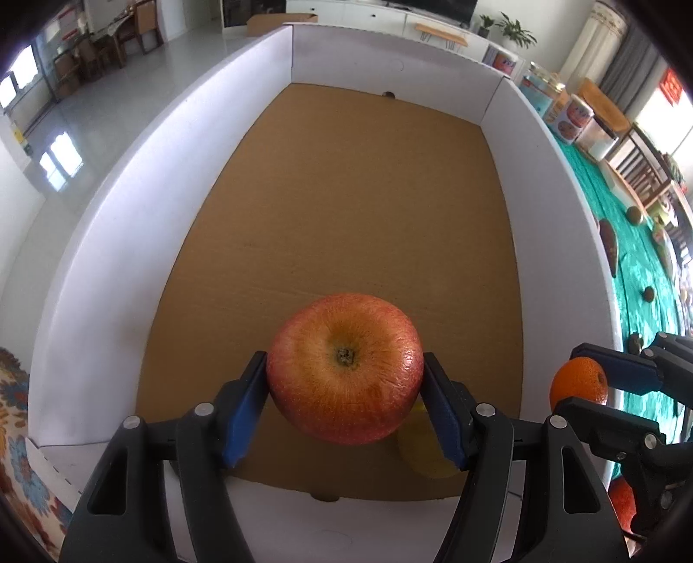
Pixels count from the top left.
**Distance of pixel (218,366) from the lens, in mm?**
157 mm

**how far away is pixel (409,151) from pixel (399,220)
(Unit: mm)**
101 mm

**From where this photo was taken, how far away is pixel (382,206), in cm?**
22.0 cm

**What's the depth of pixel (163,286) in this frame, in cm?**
17.1 cm

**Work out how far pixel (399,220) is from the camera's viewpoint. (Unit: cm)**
21.6 cm

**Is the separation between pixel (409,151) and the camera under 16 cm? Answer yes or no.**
No

